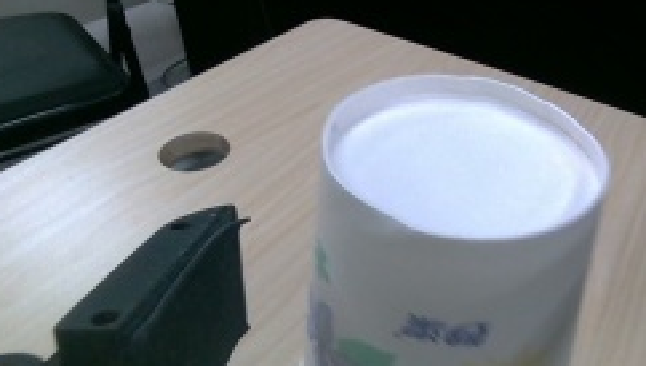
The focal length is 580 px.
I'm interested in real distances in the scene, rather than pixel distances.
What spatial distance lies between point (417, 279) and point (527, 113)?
5.6cm

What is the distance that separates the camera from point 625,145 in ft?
1.388

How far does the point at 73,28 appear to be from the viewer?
1178 mm

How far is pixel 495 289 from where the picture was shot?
9.9 cm

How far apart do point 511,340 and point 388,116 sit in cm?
5.7

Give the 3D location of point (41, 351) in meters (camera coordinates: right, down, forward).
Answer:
(-0.137, 0.083, 0.303)

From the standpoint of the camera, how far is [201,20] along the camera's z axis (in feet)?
4.650

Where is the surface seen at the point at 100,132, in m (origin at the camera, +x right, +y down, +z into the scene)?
(-0.164, -0.037, 0.459)

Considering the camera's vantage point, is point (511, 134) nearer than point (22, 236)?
Yes

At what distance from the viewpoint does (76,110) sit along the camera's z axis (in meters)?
0.993

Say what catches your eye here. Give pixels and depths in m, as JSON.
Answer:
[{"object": "top cup", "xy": [449, 281], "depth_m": 0.100}]

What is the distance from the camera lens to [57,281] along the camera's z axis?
0.340m

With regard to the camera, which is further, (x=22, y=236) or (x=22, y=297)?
(x=22, y=236)

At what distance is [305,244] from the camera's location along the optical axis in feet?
1.161

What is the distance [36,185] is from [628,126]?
1.440 feet

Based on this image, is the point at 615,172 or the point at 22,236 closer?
the point at 22,236

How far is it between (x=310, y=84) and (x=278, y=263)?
0.701 ft

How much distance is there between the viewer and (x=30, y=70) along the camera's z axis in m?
1.040
